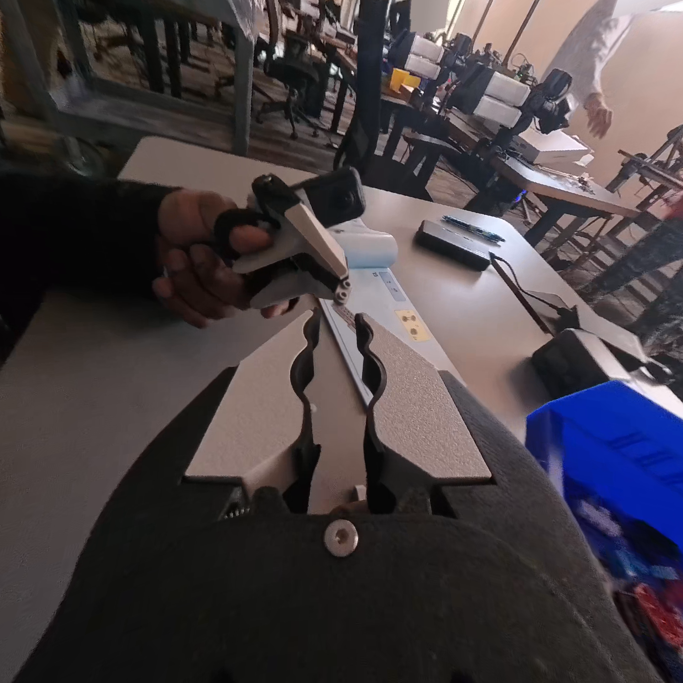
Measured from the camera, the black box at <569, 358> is 329 millimeters away.
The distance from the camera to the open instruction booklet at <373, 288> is 372 millimeters.
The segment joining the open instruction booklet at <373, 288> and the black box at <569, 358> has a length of 241 millimeters.
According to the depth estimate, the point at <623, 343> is 421 millimeters from the camera.
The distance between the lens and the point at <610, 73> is 3175 millimeters.
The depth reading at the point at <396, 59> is 1347 millimeters.
